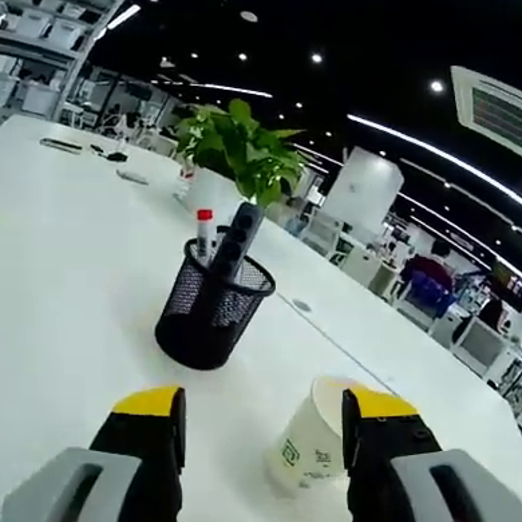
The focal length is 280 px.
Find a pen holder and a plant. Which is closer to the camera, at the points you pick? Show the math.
Pen holder: at (208, 312), depth ≈ 23.0 cm
Plant: at (222, 141), depth ≈ 64.5 cm
Comparison: 23.0 < 64.5
Answer: pen holder
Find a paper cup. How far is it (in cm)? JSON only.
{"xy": [305, 455], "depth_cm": 14.8}
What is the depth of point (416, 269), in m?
2.284
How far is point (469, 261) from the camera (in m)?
4.576
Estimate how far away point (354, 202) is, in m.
4.787
